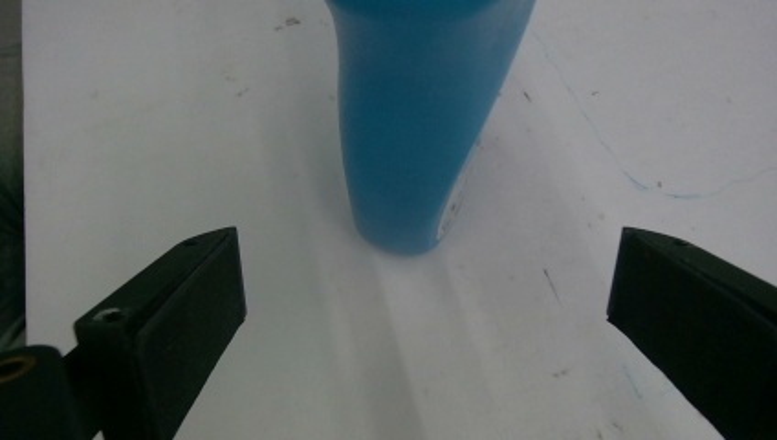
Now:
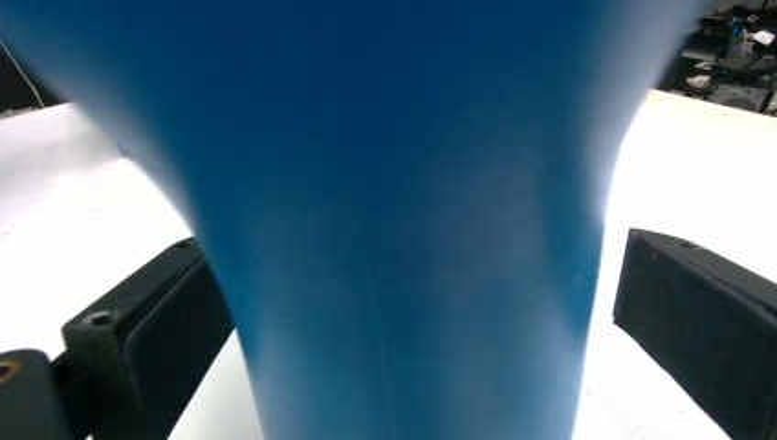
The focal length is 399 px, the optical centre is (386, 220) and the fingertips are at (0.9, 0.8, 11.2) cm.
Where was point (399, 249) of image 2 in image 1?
[423, 53]
